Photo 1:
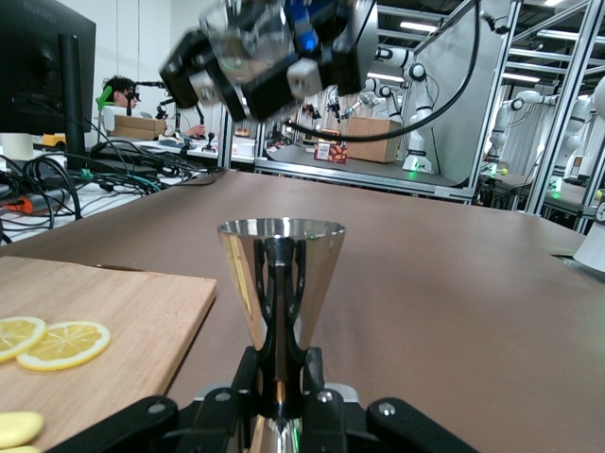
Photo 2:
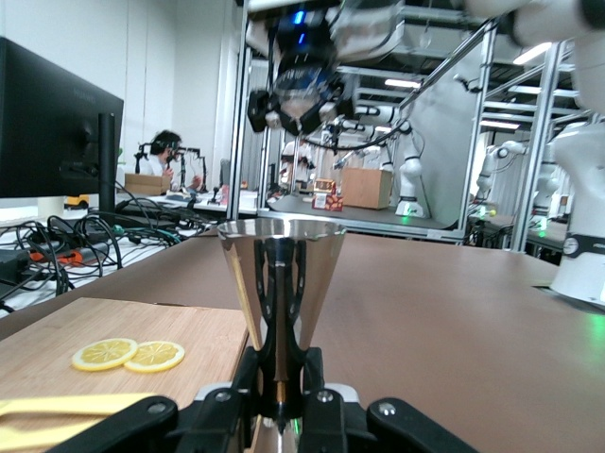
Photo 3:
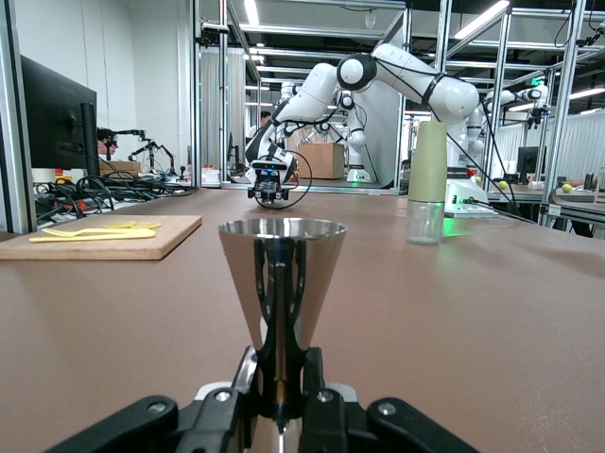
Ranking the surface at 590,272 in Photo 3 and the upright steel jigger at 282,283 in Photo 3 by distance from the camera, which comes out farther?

My answer is the surface at 590,272 in Photo 3.

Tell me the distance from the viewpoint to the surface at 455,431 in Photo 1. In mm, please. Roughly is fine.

That's 267 mm.

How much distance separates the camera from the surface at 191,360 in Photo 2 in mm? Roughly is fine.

Its depth is about 369 mm.

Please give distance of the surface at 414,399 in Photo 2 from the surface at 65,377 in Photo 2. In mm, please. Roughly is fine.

Around 329 mm.

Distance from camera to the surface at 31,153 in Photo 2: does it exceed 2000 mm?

Nope.

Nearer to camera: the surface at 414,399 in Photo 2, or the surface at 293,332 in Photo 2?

The nearer one is the surface at 293,332 in Photo 2.

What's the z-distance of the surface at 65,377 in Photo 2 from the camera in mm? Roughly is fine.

That's 317 mm.

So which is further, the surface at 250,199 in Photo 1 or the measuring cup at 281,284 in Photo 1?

It's the surface at 250,199 in Photo 1.

